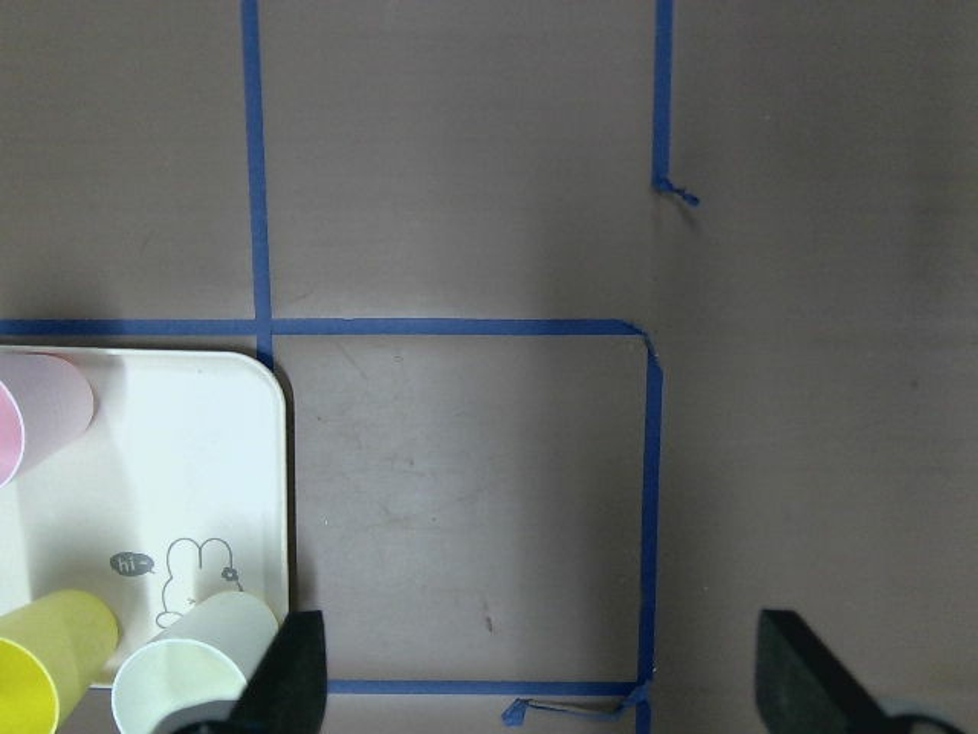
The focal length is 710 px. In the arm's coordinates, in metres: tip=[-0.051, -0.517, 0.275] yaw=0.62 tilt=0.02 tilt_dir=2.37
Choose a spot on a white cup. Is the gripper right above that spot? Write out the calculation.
White cup: pixel (171, 665)
Where the gripper would land: (518, 421)
Gap right in the picture ≈ -0.212 m
Gap up in the picture ≈ -0.139 m
Picture right, in the arm's axes = (cos(yaw), sin(yaw)) = (cos(0.62), sin(0.62)) = (0.814, 0.581)
Picture up, in the arm's axes = (-sin(yaw), cos(yaw)) = (-0.581, 0.814)
Move = gap right * picture right + gap up * picture up = -0.212 * (0.814, 0.581) + (-0.139) * (-0.581, 0.814) = (-0.092, -0.236) m
Goal = tip + move = (-0.051, -0.517) + (-0.092, -0.236) = (-0.143, -0.753) m
Distance to move = sqrt((-0.092)^2 + (-0.236)^2) = 0.253 m
Lined up (within 0.02 m)? 0.253 >= 0.02, so no
